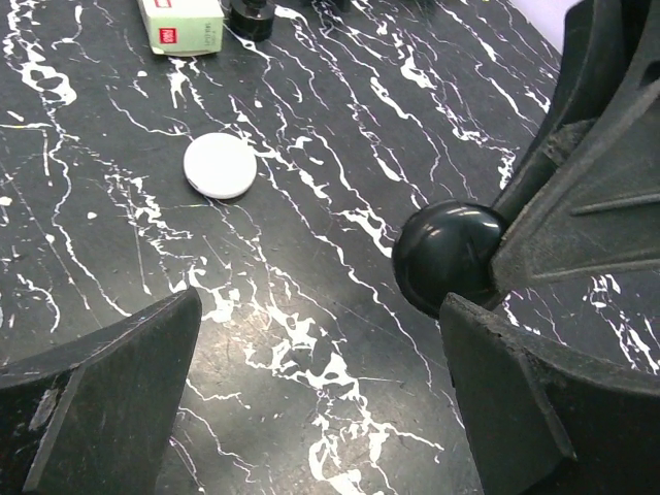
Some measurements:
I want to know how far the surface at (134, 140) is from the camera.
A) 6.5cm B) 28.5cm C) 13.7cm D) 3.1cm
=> B) 28.5cm
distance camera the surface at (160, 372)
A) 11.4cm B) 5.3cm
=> A) 11.4cm
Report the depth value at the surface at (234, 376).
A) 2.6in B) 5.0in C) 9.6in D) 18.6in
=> C) 9.6in
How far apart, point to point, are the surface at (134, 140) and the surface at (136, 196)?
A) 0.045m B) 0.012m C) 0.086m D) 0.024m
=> A) 0.045m
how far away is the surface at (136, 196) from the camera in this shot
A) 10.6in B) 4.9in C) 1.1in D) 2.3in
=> A) 10.6in
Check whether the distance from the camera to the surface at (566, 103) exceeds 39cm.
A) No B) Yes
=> A) No
